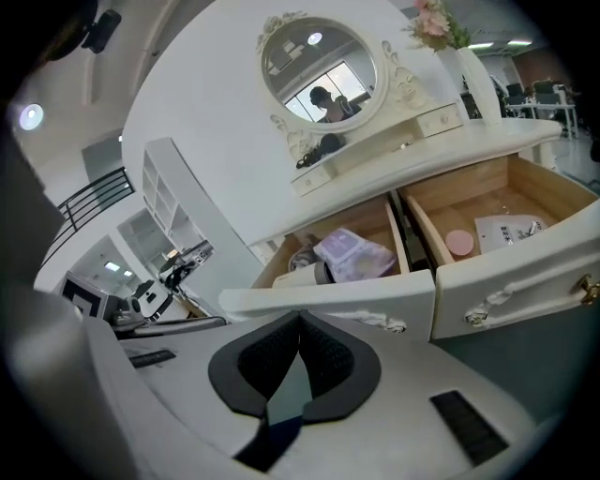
estimated depth of pixel <393, 221>:
207 millimetres
farther object (pixel <380, 207> | pixel <350, 237>):
pixel <380, 207>
farther of pixel <332, 274> and pixel <187, 192>:
pixel <187, 192>
